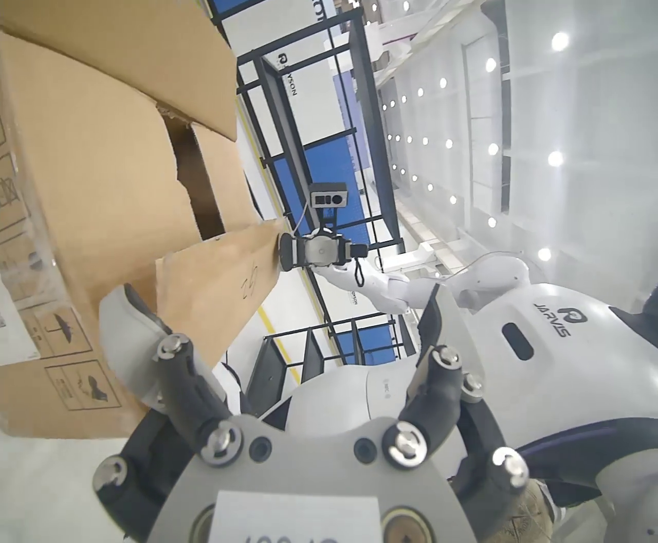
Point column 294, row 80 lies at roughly two hundred forty-seven centimetres from the camera.
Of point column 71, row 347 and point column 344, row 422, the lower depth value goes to point column 71, row 347.
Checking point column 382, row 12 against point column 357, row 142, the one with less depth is point column 357, row 142.
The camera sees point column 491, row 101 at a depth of three hundred seventy-nine centimetres.
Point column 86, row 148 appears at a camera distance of fourteen centimetres.
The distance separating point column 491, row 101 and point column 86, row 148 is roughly five hundred fifty centimetres.
